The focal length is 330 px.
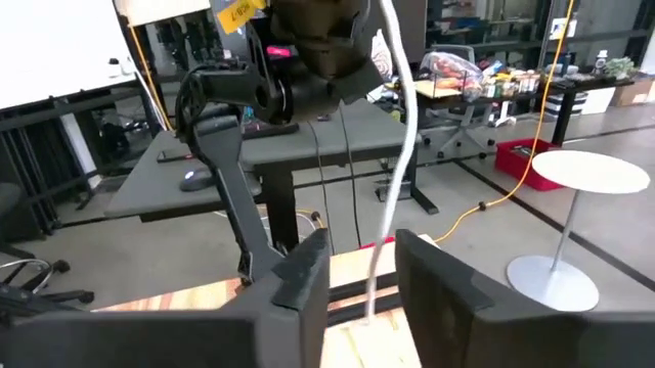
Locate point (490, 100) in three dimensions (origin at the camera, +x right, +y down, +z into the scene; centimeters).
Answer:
(100.7, -54.0, 211.0)

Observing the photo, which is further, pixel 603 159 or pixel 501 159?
pixel 501 159

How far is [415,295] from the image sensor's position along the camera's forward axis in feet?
0.280

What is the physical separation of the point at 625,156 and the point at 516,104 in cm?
124.8

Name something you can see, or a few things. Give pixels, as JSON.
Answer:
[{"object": "white cord", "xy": [411, 115]}]

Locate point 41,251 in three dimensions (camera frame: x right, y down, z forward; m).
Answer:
(-1.921, 0.442, 2.145)

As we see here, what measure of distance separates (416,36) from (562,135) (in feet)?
5.362

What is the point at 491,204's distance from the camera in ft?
7.973

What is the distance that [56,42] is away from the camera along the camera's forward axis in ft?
7.132

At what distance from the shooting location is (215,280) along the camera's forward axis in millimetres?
1824

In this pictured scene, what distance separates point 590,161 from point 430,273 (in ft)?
5.891

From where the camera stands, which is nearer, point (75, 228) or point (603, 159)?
point (603, 159)

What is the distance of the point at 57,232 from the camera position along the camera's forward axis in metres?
2.336

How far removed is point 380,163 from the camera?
314.9 centimetres

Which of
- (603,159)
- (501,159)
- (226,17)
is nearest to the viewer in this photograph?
(226,17)

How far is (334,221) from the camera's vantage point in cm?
235.8

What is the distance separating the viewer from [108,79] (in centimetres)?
248.6

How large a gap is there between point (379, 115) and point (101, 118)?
2864mm
